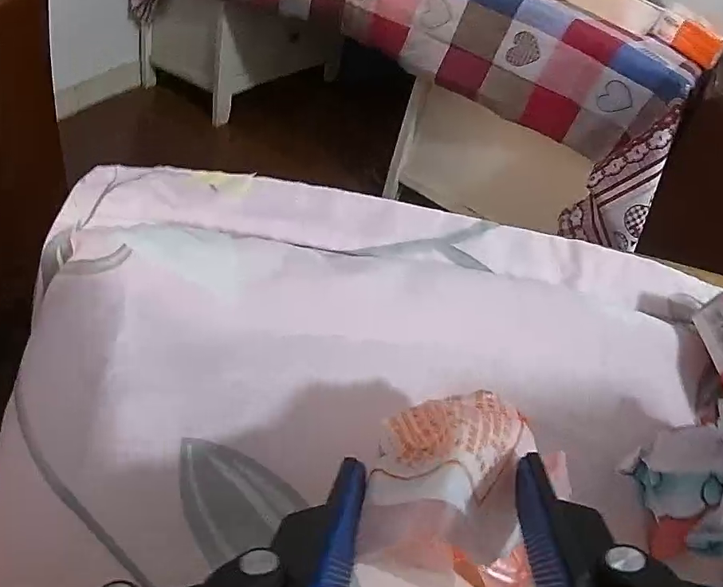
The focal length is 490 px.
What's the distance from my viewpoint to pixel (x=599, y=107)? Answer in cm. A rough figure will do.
Approximately 60 cm.
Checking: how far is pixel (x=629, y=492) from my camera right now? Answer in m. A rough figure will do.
Approximately 0.16 m.
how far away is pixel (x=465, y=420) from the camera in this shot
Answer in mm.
Approximately 126 mm.
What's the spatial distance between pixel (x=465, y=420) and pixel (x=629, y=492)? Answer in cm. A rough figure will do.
Approximately 9 cm.
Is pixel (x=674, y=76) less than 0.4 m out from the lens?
No.
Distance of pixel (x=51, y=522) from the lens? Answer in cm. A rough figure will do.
Approximately 12 cm.
